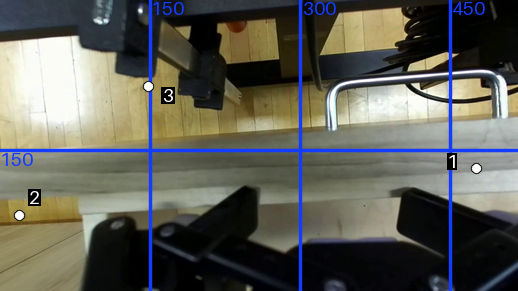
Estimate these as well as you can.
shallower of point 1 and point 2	point 1
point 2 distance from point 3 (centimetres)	62.9
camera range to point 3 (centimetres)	94.7
